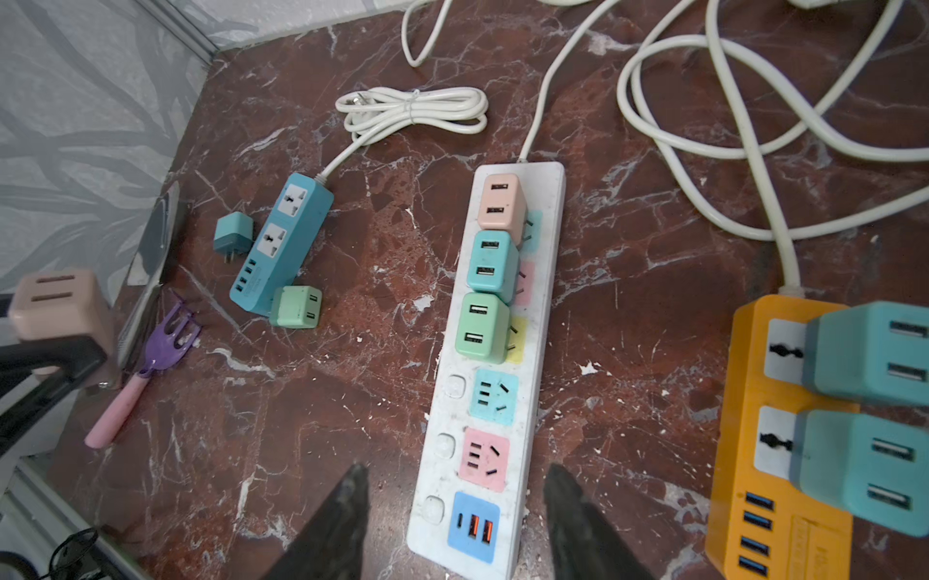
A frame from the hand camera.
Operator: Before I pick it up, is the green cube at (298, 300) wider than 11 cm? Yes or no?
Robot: no
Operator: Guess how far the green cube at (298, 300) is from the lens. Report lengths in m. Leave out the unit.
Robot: 0.349
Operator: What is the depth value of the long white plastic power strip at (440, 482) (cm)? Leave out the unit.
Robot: 24.7
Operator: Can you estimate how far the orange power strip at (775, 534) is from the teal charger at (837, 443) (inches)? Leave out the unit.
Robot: 2.5
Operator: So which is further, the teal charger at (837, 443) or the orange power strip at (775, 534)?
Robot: orange power strip
